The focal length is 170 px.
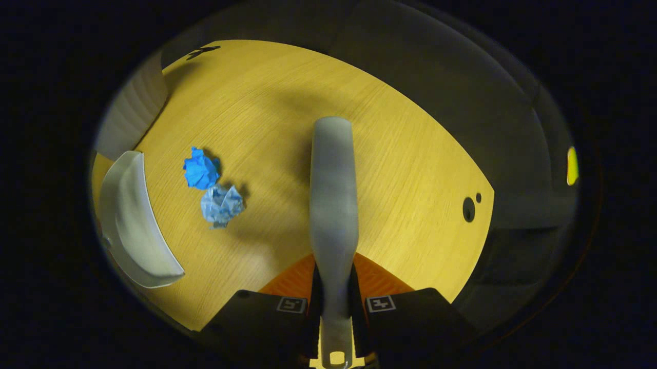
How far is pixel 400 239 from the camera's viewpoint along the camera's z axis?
0.170 metres

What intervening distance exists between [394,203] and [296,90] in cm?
19.8

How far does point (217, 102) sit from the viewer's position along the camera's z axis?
0.142 m

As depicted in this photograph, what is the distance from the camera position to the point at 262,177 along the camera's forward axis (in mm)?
147

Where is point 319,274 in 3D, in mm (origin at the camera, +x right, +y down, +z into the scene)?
(-7, 67, 98)

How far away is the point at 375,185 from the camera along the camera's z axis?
0.566ft

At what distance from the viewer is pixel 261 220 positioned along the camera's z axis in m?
0.144

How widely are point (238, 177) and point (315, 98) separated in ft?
0.456

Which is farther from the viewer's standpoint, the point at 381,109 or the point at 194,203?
the point at 381,109

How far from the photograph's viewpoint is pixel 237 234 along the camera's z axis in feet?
0.445

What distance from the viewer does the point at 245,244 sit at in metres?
0.136

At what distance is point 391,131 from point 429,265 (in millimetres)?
216

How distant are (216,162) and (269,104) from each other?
95 millimetres

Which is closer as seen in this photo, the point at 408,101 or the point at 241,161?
the point at 241,161

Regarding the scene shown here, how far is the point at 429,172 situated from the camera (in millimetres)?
199

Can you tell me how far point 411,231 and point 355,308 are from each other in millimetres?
143

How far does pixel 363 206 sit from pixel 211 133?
7.47 inches

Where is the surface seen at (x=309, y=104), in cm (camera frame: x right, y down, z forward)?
(-2.4, -11.4, 17.1)

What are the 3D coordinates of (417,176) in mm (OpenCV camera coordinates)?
(114, -19, 191)

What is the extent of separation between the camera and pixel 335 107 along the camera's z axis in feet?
0.590

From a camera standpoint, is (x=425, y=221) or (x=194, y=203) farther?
(x=425, y=221)
